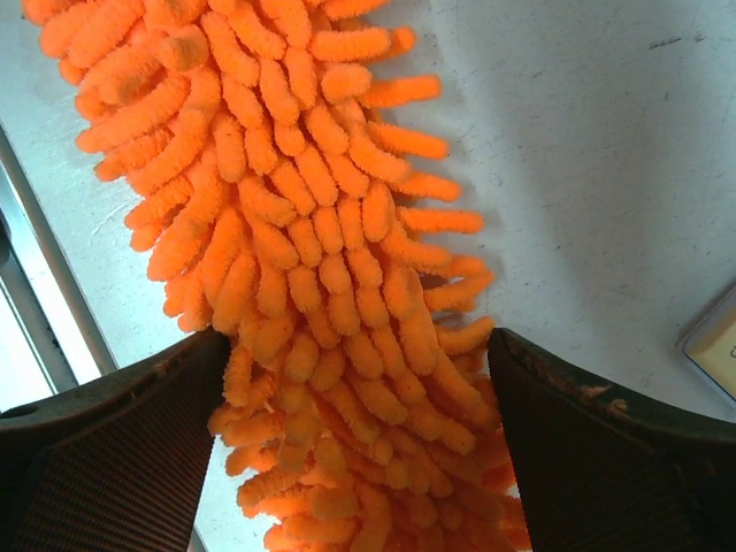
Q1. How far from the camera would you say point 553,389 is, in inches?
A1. ~3.8 in

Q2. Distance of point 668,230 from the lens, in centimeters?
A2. ~15.5 cm

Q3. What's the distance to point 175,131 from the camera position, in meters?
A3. ~0.122 m

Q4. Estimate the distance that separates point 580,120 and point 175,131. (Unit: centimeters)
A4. ~12.8 cm

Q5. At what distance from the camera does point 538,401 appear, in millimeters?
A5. ~102 mm

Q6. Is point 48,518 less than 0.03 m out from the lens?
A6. no

